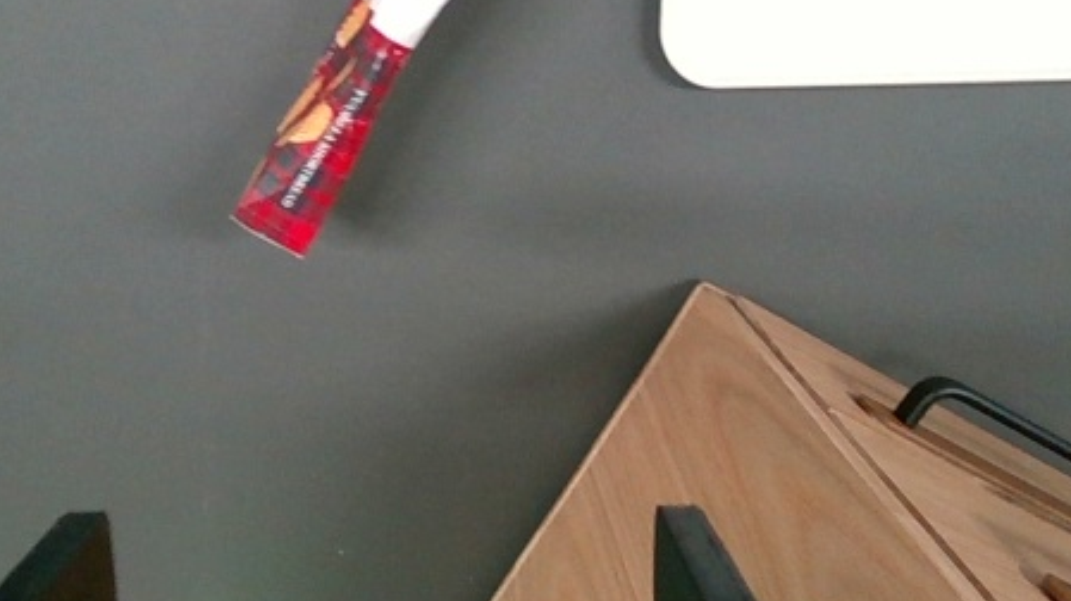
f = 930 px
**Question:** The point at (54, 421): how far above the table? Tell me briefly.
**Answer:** It's 0 mm up.

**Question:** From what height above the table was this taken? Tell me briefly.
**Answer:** It's 541 mm up.

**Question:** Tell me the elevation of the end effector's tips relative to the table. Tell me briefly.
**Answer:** I'd estimate 399 mm.

